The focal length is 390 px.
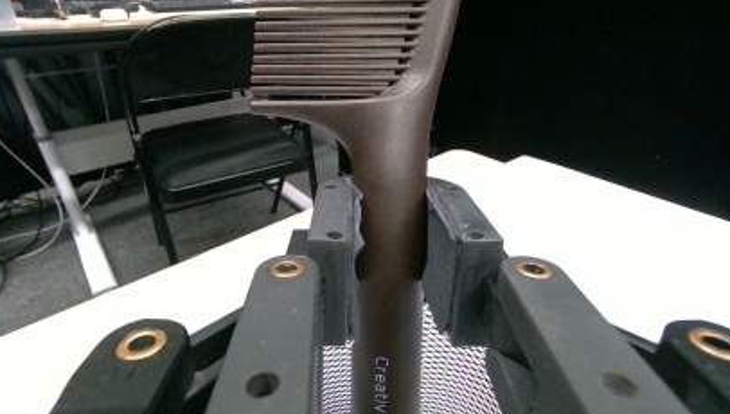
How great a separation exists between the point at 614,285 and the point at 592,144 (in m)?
0.846

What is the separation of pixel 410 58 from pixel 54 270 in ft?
5.129

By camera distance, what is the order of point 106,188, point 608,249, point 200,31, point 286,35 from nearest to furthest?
point 286,35 < point 608,249 < point 200,31 < point 106,188

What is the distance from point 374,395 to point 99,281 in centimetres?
133.4

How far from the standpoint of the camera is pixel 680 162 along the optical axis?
856 mm

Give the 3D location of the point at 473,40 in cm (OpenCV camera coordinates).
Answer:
(35.1, -53.7, 126.5)

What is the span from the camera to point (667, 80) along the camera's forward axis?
0.841 metres

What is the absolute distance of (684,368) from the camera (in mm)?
59

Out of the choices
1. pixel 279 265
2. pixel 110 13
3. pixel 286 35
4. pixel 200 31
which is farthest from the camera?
pixel 110 13

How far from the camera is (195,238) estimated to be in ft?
4.570

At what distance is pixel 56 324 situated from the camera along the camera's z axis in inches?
10.98

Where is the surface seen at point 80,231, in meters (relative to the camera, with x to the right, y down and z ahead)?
(-0.985, 0.084, 1.329)

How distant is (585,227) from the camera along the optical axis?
369 mm

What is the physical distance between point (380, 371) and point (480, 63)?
131.6 cm

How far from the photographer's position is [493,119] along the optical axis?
4.184 feet

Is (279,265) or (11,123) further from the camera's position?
(11,123)

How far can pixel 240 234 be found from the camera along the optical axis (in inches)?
55.96

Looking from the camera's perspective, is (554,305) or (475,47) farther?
(475,47)

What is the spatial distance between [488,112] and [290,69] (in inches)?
50.94

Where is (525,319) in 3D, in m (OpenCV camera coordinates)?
(0.026, 0.018, 0.063)

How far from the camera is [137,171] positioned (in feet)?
5.695

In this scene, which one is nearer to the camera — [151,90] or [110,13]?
[151,90]

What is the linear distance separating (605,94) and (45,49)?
118.9 centimetres
